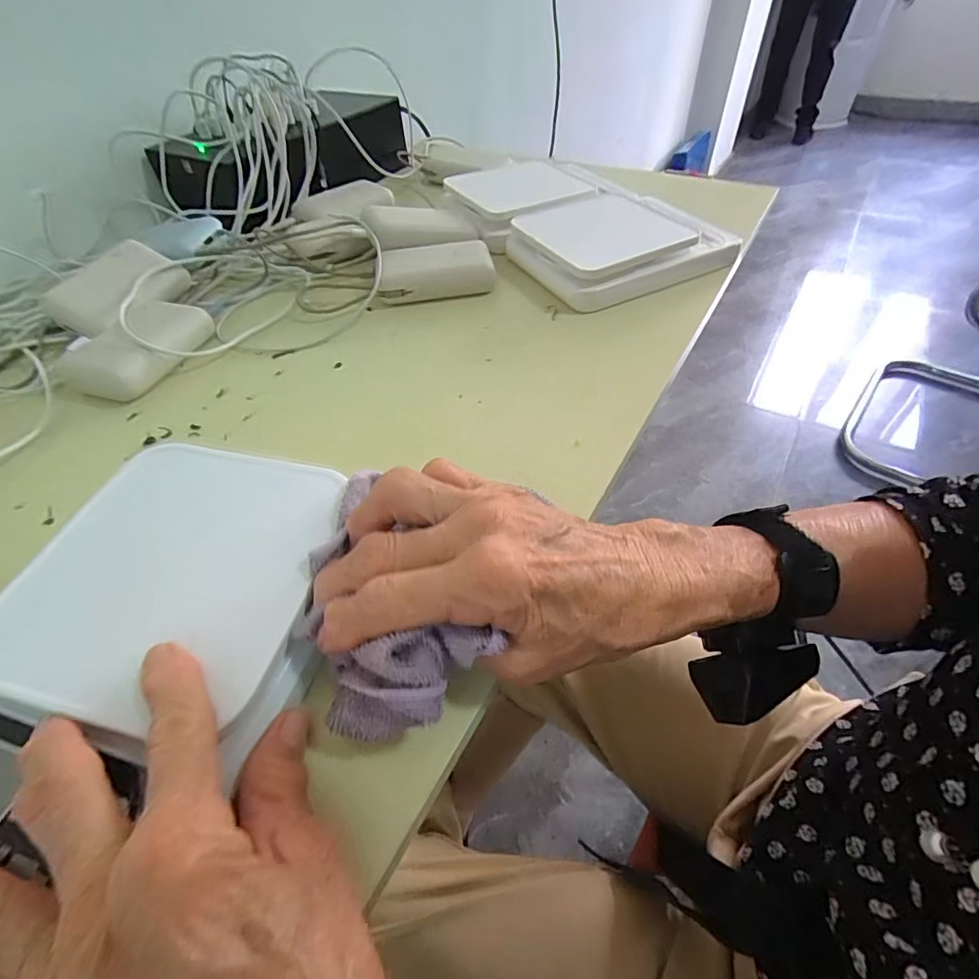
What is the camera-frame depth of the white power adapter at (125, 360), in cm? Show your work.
Edges: (77, 391), (203, 309)
True size across the view ≈ 11.8 cm
Size in pixels = √((203 - 77)² + (391 - 309)²) = 150 px
Focal length ≈ 490 px
Distance from the camera = focal length × true size / size in pixels = 490 × 11.8 / 150 = 38.5 cm
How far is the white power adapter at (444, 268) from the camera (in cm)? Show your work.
Edges: (379, 283), (495, 268)
True size across the view ≈ 10.7 cm
Size in pixels = √((495 - 379)² + (283 - 268)²) = 117 px
Distance from the camera = focal length × true size / size in pixels = 490 × 10.7 / 117 = 44.8 cm
